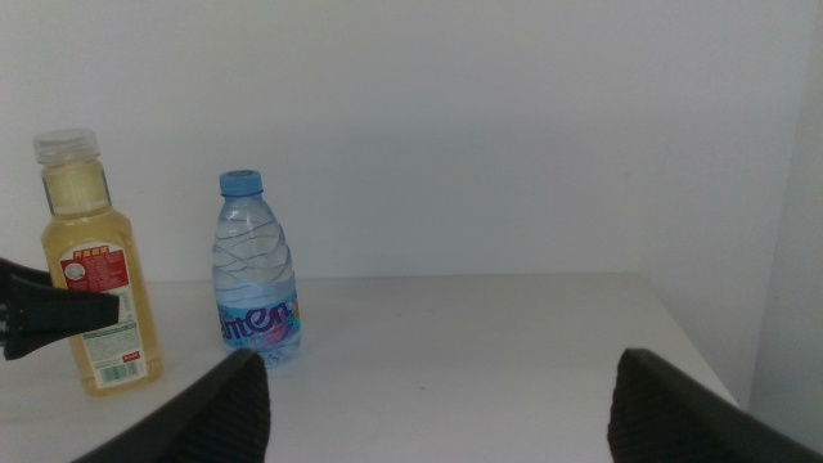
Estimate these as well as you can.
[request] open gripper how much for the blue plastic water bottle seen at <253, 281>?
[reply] approximately 6.3 centimeters
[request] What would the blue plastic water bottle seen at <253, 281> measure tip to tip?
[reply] approximately 16.4 centimeters
